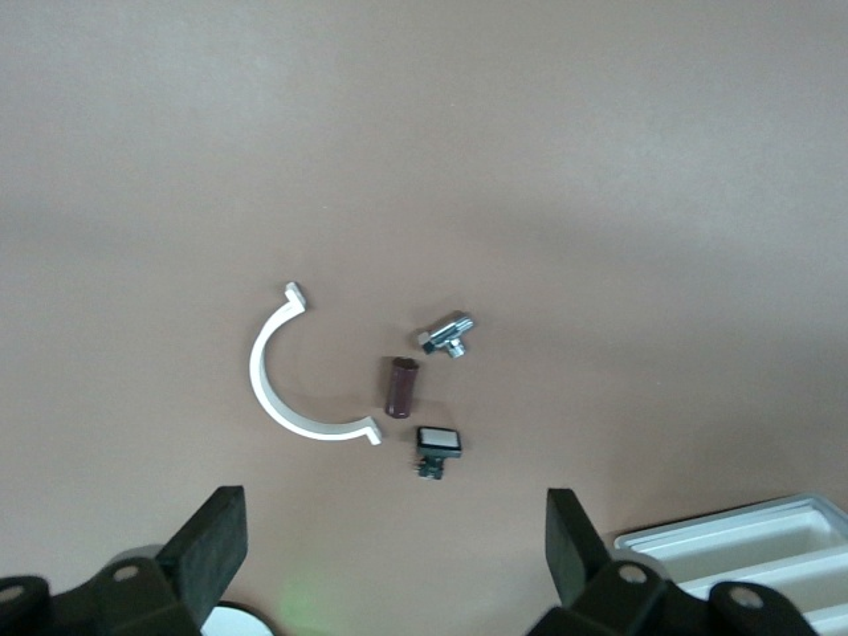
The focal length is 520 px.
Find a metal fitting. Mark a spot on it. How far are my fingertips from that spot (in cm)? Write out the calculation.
Where the fingertips would meet: at (395, 517), depth ≈ 16.4 cm
Metal fitting: at (445, 337), depth ≈ 54.0 cm
Forward = object depth - fingertip depth = 54.0 - 16.4 = 37.6 cm
Right of the fingertips ≈ 2.9 cm
Down from the fingertips ≈ -4.8 cm
Distance = sqrt(forward^2 + right^2 + down^2) = sqrt(37.6^2 + 2.9^2 + (-4.8)^2) = 38.0 cm
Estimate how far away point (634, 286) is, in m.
0.56
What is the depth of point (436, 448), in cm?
56.7
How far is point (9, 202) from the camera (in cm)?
47.3
